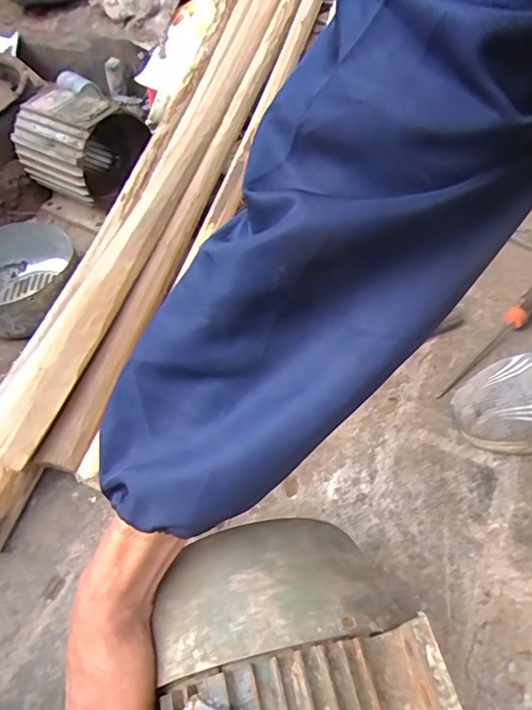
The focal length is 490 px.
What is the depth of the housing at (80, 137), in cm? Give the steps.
Edges: (19, 107), (132, 170)
Real size: about 20.9 cm
Apparent size = sqrt((132 - 19)^2 + (170 - 107)^2) = 129 px
Depth = focal length * real size / apparent size = 490 * 20.9 / 129 = 79.4 cm
